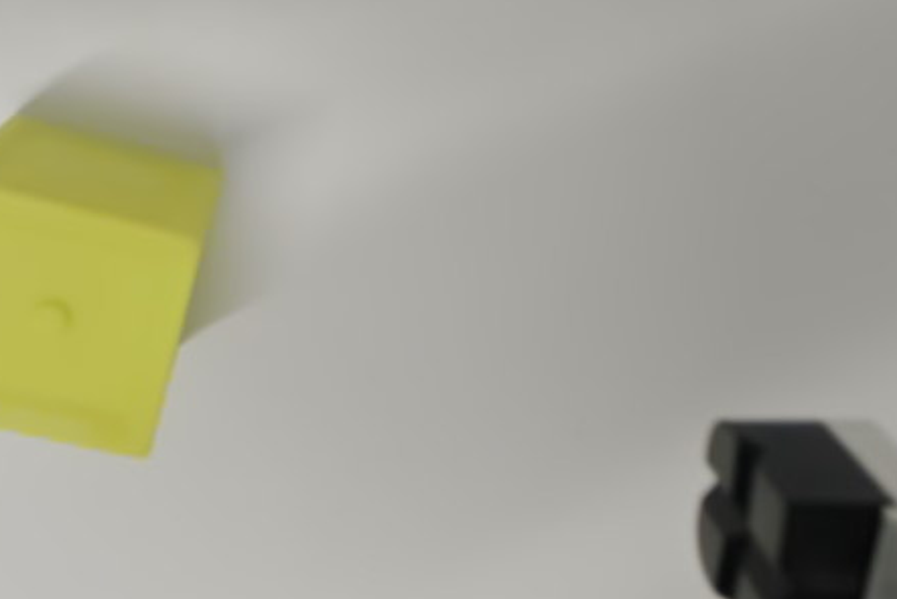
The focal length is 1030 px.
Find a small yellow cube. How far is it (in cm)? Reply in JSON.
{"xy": [72, 230], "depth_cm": 21.2}
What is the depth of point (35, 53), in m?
0.25
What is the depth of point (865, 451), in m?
0.10
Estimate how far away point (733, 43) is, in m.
0.25
